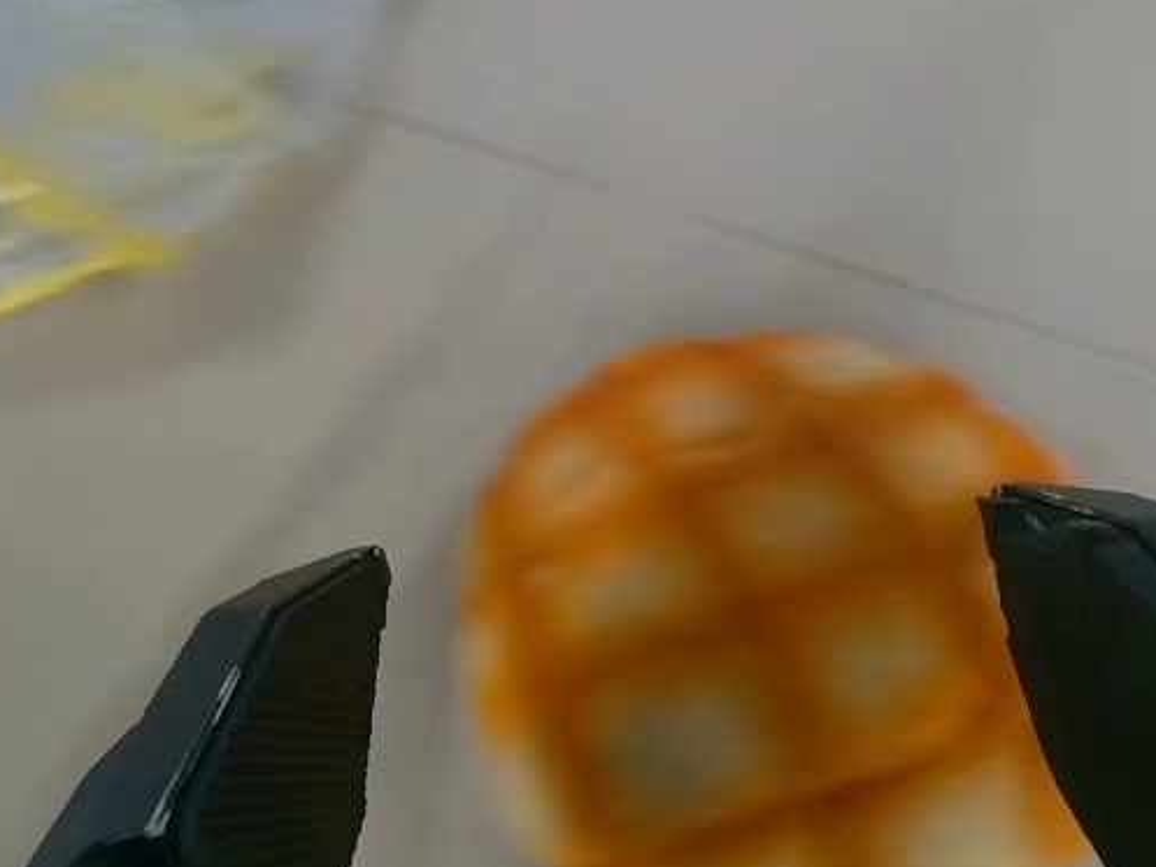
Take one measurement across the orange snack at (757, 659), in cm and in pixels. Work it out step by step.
True span ≈ 6.1 cm
Endpoints: (469, 681), (1002, 641)
Span in the image = sqrt((1002 - 469)^2 + (681 - 641)^2) = 534 px
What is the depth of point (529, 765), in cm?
10.3
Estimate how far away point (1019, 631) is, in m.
0.094
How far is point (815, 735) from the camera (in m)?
0.094
